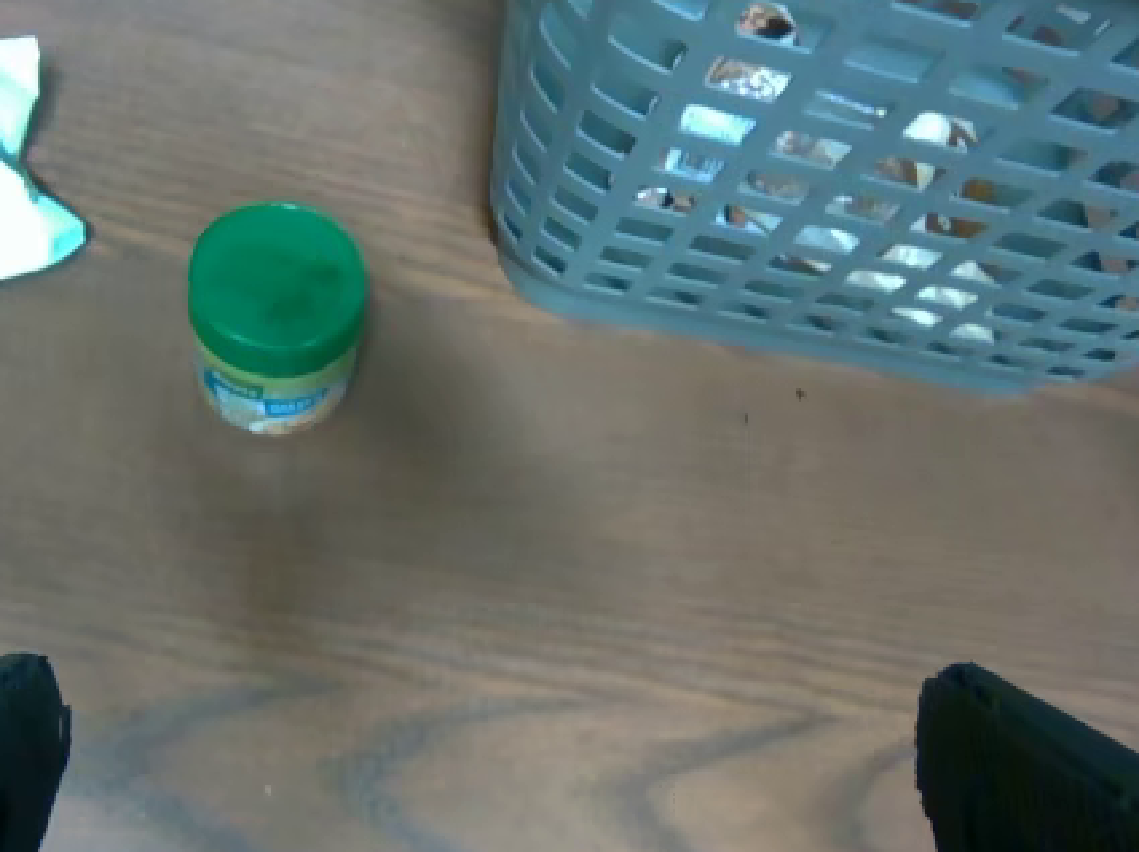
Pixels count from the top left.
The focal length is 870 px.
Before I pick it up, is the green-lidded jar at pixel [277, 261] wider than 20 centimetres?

no

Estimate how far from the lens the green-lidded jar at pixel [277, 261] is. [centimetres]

Looks like 32.7 centimetres.

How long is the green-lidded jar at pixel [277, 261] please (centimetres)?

around 9.4 centimetres

